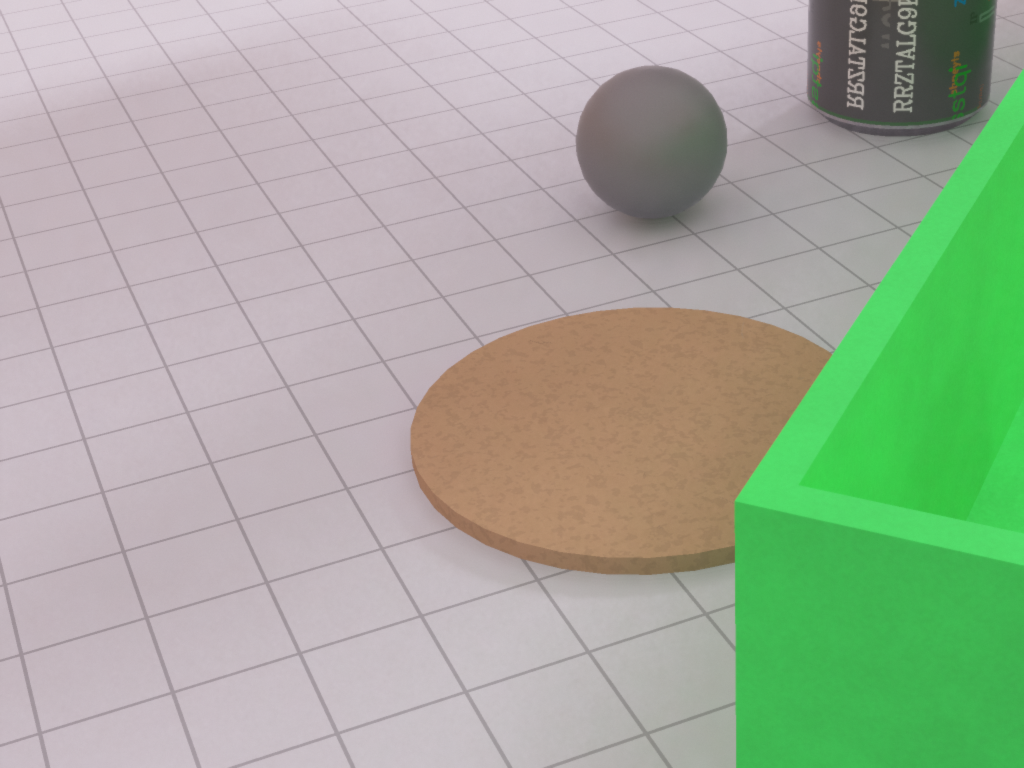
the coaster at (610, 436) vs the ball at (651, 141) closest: the coaster
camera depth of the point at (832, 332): 38.9 centimetres
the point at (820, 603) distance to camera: 20.7 centimetres
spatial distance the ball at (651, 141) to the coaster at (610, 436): 10.2 centimetres
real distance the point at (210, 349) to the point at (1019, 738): 24.7 centimetres
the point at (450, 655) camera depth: 30.0 centimetres
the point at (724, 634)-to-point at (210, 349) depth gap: 10.4 centimetres
